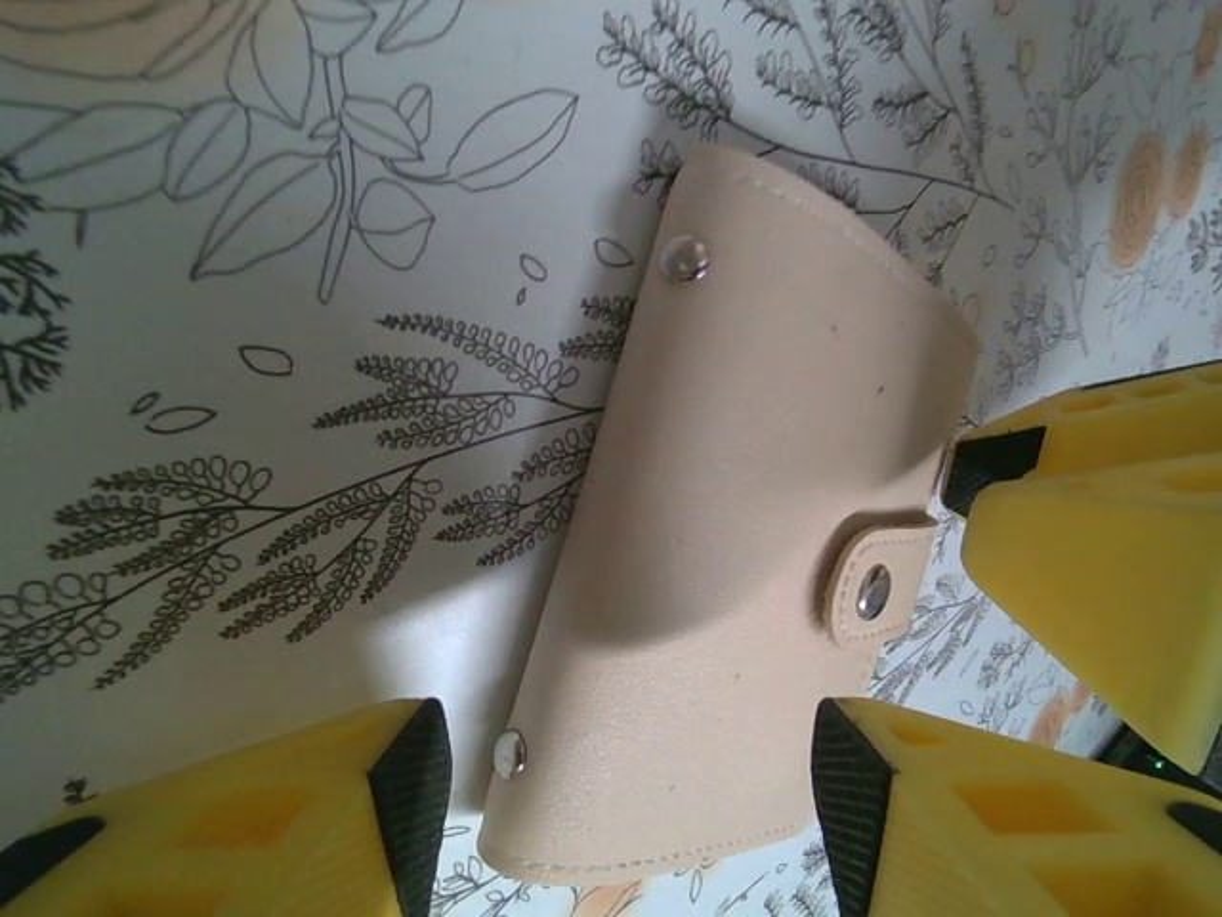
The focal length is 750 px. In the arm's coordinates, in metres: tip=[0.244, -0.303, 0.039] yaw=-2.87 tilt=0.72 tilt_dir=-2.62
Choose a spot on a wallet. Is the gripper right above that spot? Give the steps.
Wallet: at (745, 558)
Where the gripper would land: (580, 695)
Offset right in the image ≈ 0.027 m
Offset up in the image ≈ 0.014 m
Image right, in the arm's axes = (cos(yaw), sin(yaw)) = (cos(-2.87), sin(-2.87)) = (-0.963, -0.268)
Image up, in the arm's axes = (-sin(yaw), cos(yaw)) = (0.268, -0.963)
Move = offset right × image right + offset up × image up = 0.027 × (-0.963, -0.268) + 0.014 × (0.268, -0.963) = (-0.022, -0.021) m
Target = tip + move = (0.244, -0.303) + (-0.022, -0.021) = (0.222, -0.324) m
Length of the move = √((-0.022)² + (-0.021)²) = 0.030 m
Lined up (within 0.02 m)? 0.030 ≥ 0.02, so no
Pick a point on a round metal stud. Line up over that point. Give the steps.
Round metal stud: at (684, 256)
Where the gripper would land: (580, 695)
Offset right in the image ≈ 0.019 m
Offset up in the image ≈ 0.058 m
Image right, in the arm's axes = (cos(yaw), sin(yaw)) = (cos(-2.87), sin(-2.87)) = (-0.963, -0.268)
Image up, in the arm's axes = (-sin(yaw), cos(yaw)) = (0.268, -0.963)
Move = offset right × image right + offset up × image up = 0.019 × (-0.963, -0.268) + 0.058 × (0.268, -0.963) = (-0.003, -0.061) m
Target = tip + move = (0.244, -0.303) + (-0.003, -0.061) = (0.241, -0.364) m
Length of the move = √((-0.003)² + (-0.061)²) = 0.061 m
Already lined up (within 0.02 m)? 0.061 ≥ 0.02, so no
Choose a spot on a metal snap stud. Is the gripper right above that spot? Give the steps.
Metal snap stud: at (510, 744)
Where the gripper would land: (580, 695)
Offset right in the image ≈ -0.007 m
Offset up in the image ≈ -0.009 m
Image right, in the arm's axes = (cos(yaw), sin(yaw)) = (cos(-2.87), sin(-2.87)) = (-0.963, -0.268)
Image up, in the arm's axes = (-sin(yaw), cos(yaw)) = (0.268, -0.963)
Move = offset right × image right + offset up × image up = -0.007 × (-0.963, -0.268) + (-0.009) × (0.268, -0.963) = (0.004, 0.011) m
Target = tip + move = (0.244, -0.303) + (0.004, 0.011) = (0.248, -0.292) m
Length of the move = √(0.004² + 0.011²) = 0.012 m
Lined up (within 0.02 m)? 0.012 < 0.02, so yes
